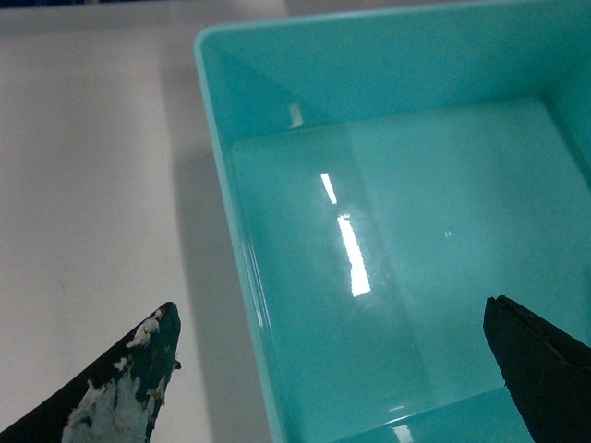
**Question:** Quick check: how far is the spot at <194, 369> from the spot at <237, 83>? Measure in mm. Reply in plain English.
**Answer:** Straight-line distance, the spot at <194, 369> to the spot at <237, 83>: 178 millimetres.

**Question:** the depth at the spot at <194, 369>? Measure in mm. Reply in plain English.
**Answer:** The depth of the spot at <194, 369> is 228 millimetres.

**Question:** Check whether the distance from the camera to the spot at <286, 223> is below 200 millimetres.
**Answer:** no

